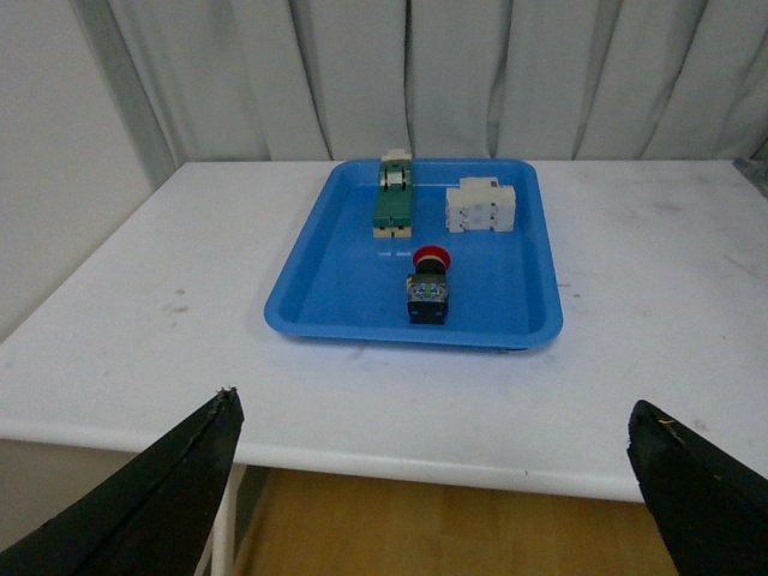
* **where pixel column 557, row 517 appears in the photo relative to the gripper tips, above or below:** below
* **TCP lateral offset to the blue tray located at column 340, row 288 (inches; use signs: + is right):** -2.2
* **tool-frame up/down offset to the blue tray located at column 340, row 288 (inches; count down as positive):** 7.2
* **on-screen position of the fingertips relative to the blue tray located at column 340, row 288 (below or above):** below
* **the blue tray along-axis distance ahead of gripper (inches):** 14.6
